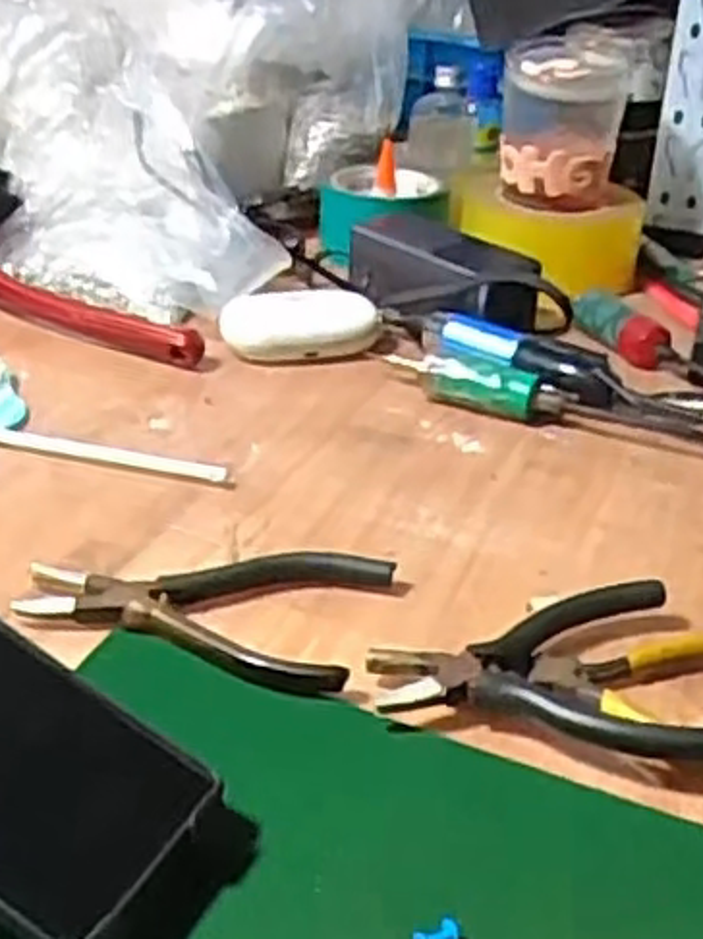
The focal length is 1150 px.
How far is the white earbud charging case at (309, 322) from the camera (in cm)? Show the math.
Edge pixels: (218, 331), (382, 321)
Actual span ≈ 10.0 cm
Span in the image = sqrt((382 - 218)^2 + (331 - 321)^2) = 164 px
Depth = focal length * actual span / span in the image = 1150 * 10.0 / 164 = 70.1 cm
